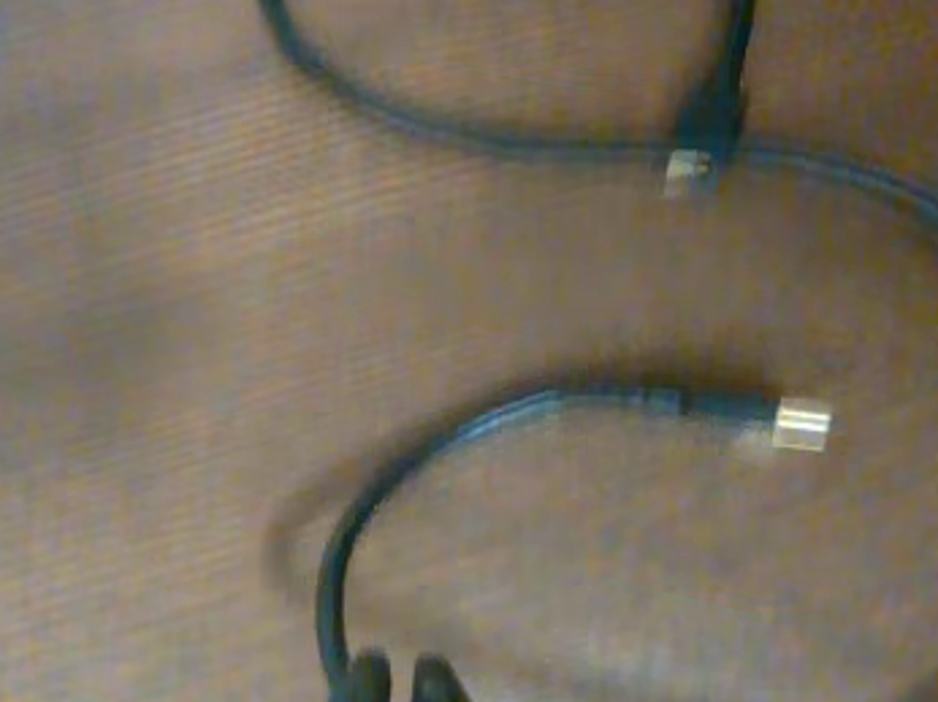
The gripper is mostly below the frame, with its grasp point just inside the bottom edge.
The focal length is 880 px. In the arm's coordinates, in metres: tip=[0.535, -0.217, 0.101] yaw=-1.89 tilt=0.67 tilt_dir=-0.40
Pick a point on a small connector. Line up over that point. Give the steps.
Small connector: at (803, 416)
Where the gripper would land: (378, 643)
Offset right in the picture ≈ 0.104 m
Offset up in the picture ≈ 0.053 m
Picture right, in the arm's axes = (cos(yaw), sin(yaw)) = (cos(-1.89), sin(-1.89)) = (-0.314, -0.949)
Picture up, in the arm's axes = (-sin(yaw), cos(yaw)) = (0.949, -0.314)
Move = offset right · picture right + offset up · picture up = 0.104 · (-0.314, -0.949) + 0.053 · (0.949, -0.314) = (0.018, -0.115) m
New position = tip + move = (0.535, -0.217) + (0.018, -0.115) = (0.553, -0.332) m
Distance to move = √(0.018² + (-0.115)²) = 0.116 m
Lined up to begin with (within 0.02 m)? 0.116 ≥ 0.02, so no
